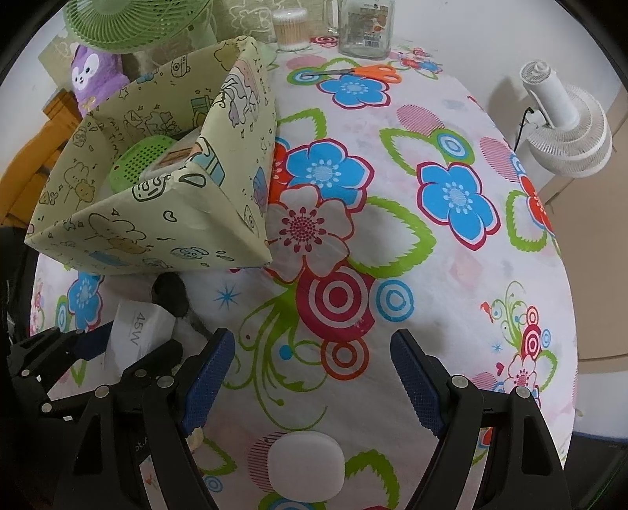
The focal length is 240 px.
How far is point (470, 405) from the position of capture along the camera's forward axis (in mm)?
56

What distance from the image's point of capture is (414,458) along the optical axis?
115mm

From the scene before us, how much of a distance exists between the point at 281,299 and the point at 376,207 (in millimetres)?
95

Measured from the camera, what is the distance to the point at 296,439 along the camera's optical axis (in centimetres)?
11.5

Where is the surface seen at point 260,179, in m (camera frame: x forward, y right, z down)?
(0.146, -0.033, -0.057)

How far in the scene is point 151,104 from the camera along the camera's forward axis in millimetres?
146

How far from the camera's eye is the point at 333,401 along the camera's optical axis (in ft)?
0.44

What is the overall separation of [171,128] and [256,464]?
29.6cm

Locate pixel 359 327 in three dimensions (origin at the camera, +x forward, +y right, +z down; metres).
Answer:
(0.146, 0.029, 0.037)

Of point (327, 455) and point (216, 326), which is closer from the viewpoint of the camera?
point (327, 455)

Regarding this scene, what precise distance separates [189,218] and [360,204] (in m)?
0.12

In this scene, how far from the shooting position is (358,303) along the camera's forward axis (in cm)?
15.1

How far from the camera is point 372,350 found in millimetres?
141

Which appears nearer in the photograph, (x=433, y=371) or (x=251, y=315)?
(x=433, y=371)

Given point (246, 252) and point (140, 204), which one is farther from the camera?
point (246, 252)

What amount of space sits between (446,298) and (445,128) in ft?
0.59

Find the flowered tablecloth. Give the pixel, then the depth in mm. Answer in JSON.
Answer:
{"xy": [451, 294], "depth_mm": 146}

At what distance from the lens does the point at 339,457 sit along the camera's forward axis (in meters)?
0.11
